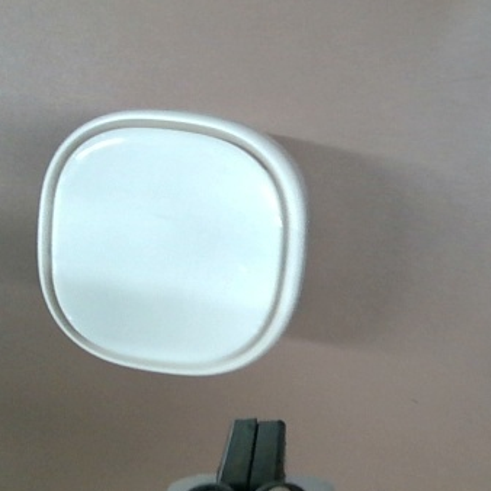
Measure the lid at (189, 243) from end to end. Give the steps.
True span: about 13.3 cm
Edges: (39, 231), (303, 253)
Apparent span = sqrt((303 - 39)^2 + (253 - 231)^2) = 265 px
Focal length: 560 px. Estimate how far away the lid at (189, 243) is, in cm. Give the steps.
Distance from the camera = focal length * true span / apparent span = 560 * 13.3 / 265 = 28.1 cm
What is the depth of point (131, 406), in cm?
44.1
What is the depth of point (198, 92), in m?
0.39
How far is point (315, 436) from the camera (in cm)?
43.5
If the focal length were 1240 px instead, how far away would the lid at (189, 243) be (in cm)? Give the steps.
Distance from the camera = focal length * true span / apparent span = 1240 * 13.3 / 265 = 62.2 cm
